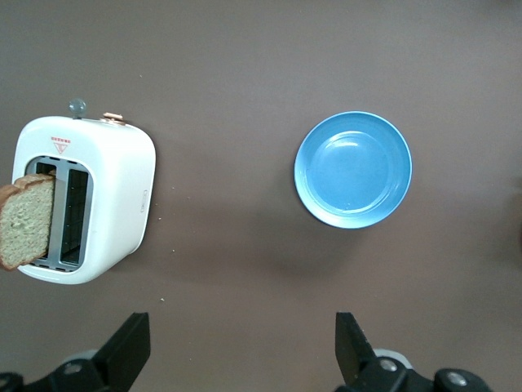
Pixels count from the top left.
Ignoring sideways offset, the blue plate near (352, 171) is ahead of the fingertips along the gripper's axis by 0.394 m.
Pointing the fingers straight at the toaster near (100, 159) calls for a shift of 0.195 m to the left and 0.092 m up.
Counting only the direction the gripper points, the toaster near (100, 159) is ahead of the jaw tips by 0.240 m.
Relative to where the gripper currently aims, the bread near (26, 200) lies 0.269 m to the left and 0.043 m up.
In the left-right direction, the blue plate near (352, 171) is displaced from the claw by 0.164 m to the right.
The fingertips would come level with the bread near (26, 200) after a forward move of 0.207 m.
